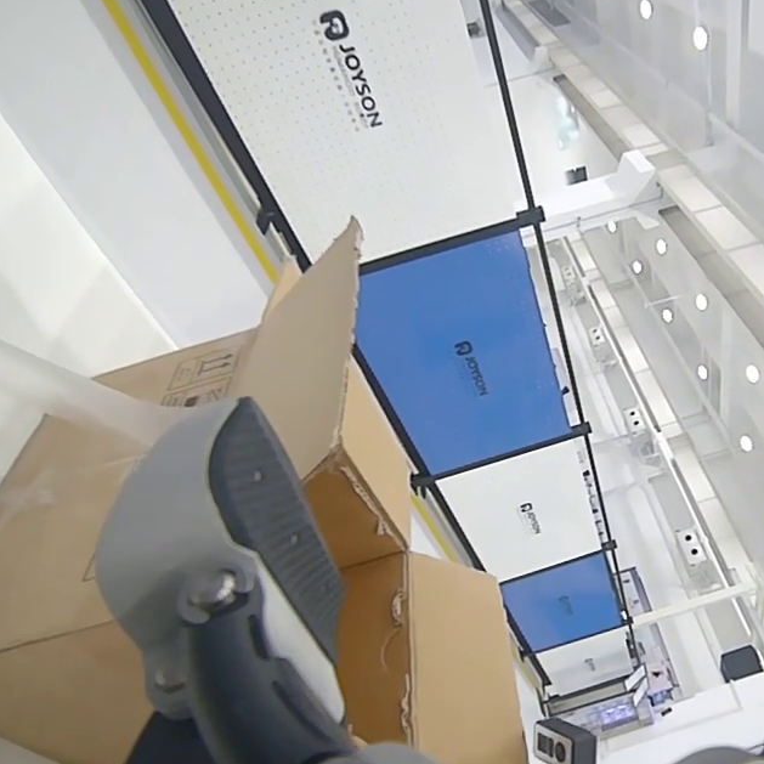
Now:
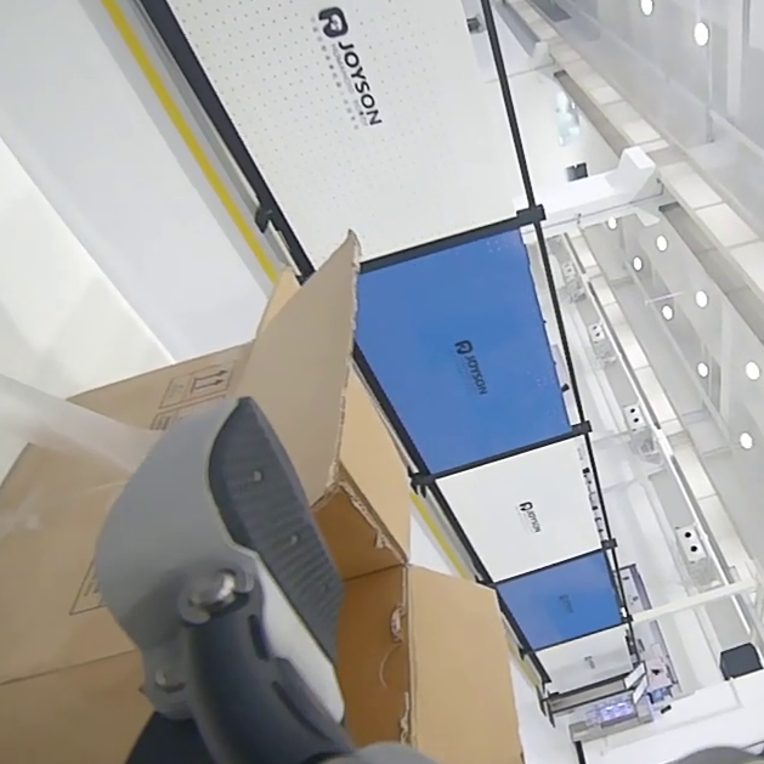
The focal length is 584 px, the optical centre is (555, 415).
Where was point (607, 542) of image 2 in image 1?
[607, 544]
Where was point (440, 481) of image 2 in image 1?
[440, 482]
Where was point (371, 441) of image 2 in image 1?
[371, 437]
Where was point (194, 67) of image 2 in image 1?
[197, 69]
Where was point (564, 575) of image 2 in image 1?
[564, 576]
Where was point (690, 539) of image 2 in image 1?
[690, 542]
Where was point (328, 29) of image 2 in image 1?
[329, 32]
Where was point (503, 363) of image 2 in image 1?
[503, 365]
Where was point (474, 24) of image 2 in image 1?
[474, 29]
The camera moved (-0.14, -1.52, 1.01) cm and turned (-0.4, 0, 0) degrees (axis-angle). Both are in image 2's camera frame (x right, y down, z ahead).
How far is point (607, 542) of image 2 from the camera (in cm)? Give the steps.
In image 1: (607, 544)
Lens distortion: small
With the camera's turn undone = (607, 544) rotated by (0.4, 0, 0) degrees = (607, 540)
Parallax in y = 540 - 542 = -2 px, too small to triangulate
Depth ≈ 465.9 cm
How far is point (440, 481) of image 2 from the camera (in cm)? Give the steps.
In image 1: (440, 482)
Lens distortion: small
With the camera's turn undone = (440, 482) rotated by (0.4, 0, 0) degrees = (440, 478)
Parallax in y = 478 - 481 = -3 px, too small to triangulate
Depth ≈ 379.4 cm
